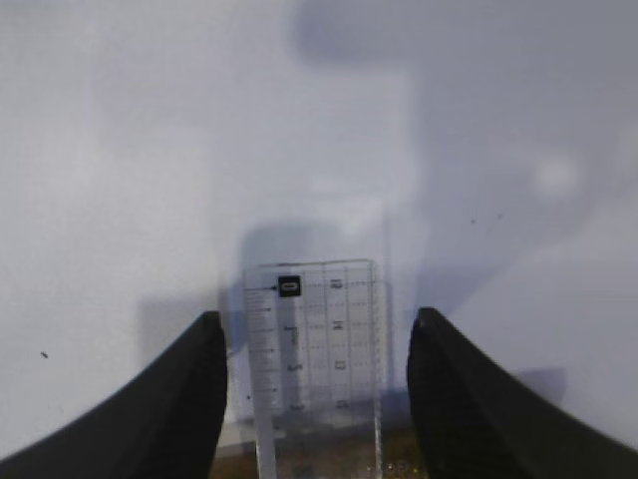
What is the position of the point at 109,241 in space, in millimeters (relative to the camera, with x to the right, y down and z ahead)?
(-53, 5, 124)

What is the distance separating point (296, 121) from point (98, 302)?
69 mm

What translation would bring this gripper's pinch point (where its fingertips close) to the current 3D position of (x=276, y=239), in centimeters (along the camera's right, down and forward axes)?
(-1.0, -2.1, 0.4)

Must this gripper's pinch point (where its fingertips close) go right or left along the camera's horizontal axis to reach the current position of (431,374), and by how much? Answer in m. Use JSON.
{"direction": "right", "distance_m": 0.024}

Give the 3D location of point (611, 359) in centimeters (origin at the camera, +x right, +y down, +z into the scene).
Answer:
(8.0, 3.8, 13.6)

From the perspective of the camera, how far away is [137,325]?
0.129 metres

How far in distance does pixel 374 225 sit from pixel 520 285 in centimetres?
4.3

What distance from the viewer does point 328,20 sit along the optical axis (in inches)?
4.53

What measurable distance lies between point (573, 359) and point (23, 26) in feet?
0.533

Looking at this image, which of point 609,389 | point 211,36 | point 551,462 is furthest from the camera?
point 609,389

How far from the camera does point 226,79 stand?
117 mm

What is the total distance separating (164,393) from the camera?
81 millimetres

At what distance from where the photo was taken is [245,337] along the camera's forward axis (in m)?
0.131

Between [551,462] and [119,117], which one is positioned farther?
[119,117]

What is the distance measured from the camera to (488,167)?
4.87 inches

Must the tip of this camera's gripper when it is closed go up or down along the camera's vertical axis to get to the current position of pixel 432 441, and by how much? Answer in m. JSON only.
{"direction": "down", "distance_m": 0.021}

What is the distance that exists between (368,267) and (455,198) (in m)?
0.028

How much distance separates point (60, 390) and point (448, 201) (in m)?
0.114

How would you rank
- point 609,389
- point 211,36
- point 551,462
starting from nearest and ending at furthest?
point 551,462
point 211,36
point 609,389

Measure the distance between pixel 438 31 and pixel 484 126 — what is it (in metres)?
0.025

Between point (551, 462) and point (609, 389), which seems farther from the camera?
point (609, 389)

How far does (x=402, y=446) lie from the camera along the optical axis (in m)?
0.133

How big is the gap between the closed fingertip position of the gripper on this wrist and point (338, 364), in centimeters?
1.3

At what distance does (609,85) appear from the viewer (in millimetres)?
121

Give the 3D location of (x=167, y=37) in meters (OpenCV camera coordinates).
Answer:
(-0.036, -0.042, 0.114)

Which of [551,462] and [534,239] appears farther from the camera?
[534,239]

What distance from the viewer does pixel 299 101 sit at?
119mm
